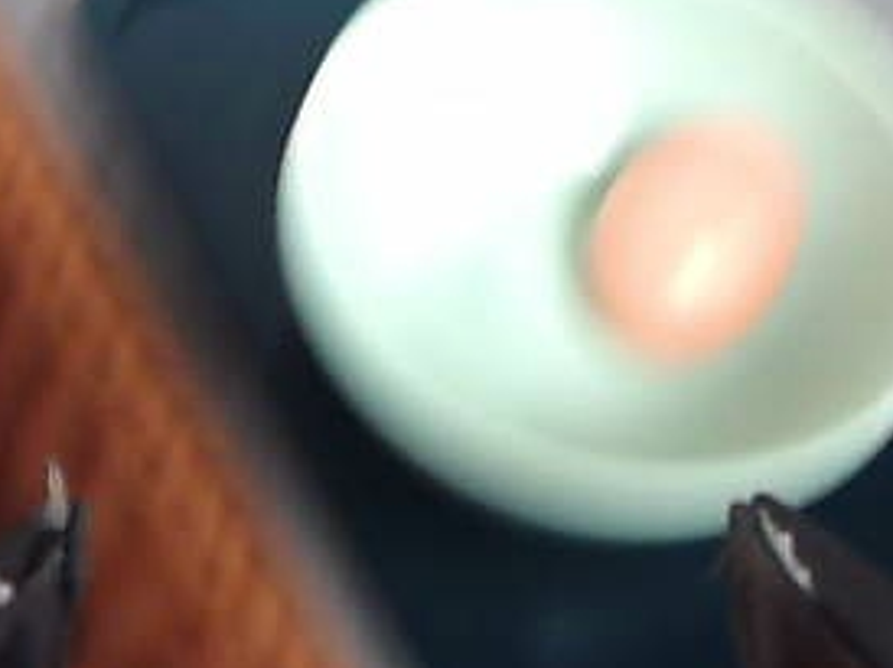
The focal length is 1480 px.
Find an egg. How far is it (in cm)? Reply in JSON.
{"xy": [695, 226], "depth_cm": 34.9}
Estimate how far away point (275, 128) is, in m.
0.369
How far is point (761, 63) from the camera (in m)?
0.348
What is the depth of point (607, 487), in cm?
27.1
